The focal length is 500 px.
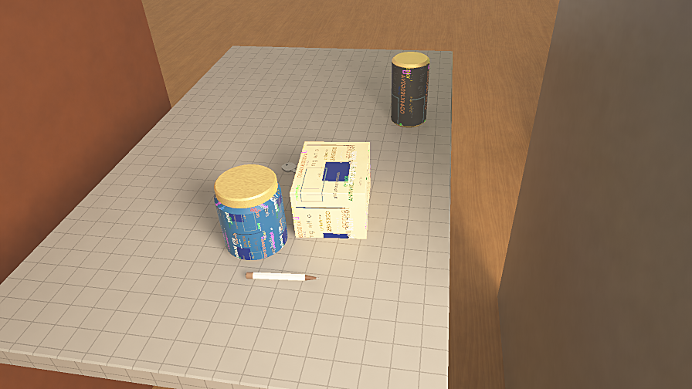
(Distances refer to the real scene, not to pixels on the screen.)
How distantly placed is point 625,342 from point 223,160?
652 mm

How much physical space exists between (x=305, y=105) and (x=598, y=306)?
24.95 inches

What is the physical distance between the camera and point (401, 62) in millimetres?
851

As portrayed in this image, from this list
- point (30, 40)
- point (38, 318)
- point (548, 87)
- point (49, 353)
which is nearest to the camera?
point (49, 353)

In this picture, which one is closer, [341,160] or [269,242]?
[269,242]

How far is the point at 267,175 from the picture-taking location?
2.055ft

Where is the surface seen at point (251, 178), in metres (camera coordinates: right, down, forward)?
(-0.119, -0.020, 0.622)

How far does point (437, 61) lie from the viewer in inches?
45.57

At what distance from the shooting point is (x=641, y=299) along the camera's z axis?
1.922 feet

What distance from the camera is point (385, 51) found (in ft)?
4.007

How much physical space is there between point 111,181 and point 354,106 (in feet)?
1.528

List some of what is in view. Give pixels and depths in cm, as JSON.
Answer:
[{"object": "jar", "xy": [250, 211], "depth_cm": 59.8}, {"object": "pencil", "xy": [279, 276], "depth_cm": 61.6}, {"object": "can", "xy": [409, 89], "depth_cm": 86.4}, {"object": "box", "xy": [331, 191], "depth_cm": 63.6}]

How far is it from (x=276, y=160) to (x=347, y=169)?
0.210 m

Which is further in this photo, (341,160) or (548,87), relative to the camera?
(548,87)

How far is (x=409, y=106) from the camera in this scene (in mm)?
884

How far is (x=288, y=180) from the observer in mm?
794

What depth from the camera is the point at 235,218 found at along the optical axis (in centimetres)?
60.2

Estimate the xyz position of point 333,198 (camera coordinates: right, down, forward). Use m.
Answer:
(-0.016, 0.005, 0.638)
